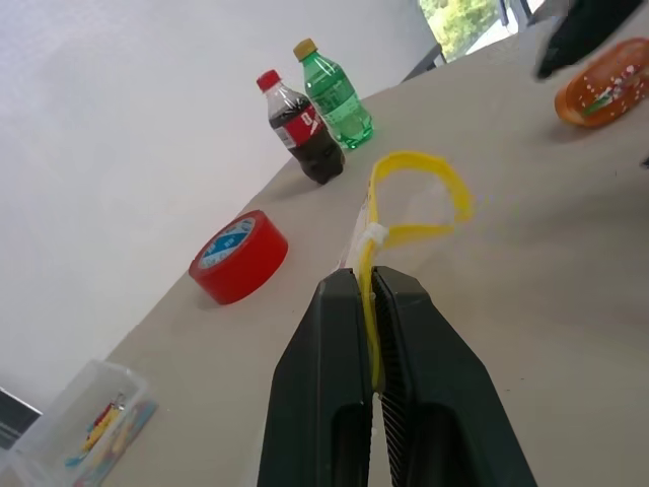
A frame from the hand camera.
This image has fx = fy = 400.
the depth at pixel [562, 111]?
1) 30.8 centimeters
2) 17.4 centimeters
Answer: 1
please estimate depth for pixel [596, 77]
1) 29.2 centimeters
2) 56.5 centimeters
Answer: 1
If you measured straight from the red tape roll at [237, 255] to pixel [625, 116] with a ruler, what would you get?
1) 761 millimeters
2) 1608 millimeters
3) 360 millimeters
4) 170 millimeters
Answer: 3
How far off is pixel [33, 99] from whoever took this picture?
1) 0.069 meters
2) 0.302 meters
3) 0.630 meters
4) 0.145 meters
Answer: 3
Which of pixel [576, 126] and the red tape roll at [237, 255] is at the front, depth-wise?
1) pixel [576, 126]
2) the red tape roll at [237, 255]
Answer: 1
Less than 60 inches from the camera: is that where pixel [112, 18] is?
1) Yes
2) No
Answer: 1
